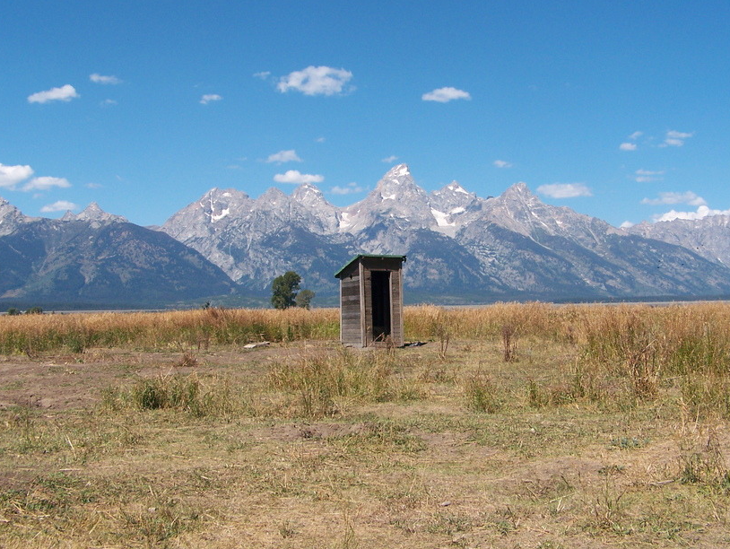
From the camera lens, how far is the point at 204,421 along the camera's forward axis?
9.04 meters

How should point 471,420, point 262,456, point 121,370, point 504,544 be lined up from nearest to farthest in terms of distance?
point 504,544
point 262,456
point 471,420
point 121,370

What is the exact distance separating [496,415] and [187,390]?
14.8ft

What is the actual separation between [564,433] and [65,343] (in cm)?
1836

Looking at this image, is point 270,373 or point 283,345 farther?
point 283,345

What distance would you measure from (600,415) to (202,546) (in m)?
5.95

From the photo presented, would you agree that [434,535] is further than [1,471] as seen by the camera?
No

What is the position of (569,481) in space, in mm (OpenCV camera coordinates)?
(1808, 1824, 6104)

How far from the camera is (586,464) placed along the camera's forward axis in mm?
6641

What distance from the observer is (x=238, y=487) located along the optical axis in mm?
6005

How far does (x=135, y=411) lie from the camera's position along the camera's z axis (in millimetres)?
9680

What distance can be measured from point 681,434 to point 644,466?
1.32m

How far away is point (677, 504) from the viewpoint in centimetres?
540

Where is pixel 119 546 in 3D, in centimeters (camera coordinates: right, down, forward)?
(-166, 184, 467)

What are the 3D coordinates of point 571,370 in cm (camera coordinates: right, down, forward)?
(394, 182, 1312)

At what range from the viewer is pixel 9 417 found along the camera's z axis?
9298 millimetres

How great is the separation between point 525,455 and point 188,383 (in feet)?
18.6

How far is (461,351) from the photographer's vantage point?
18.9 meters

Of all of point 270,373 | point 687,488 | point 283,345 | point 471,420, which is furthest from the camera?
point 283,345

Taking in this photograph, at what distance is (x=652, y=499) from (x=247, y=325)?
2098 cm

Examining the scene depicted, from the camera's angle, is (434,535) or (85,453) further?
(85,453)

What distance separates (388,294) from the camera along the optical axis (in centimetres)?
2459

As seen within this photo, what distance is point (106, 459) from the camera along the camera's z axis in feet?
22.9
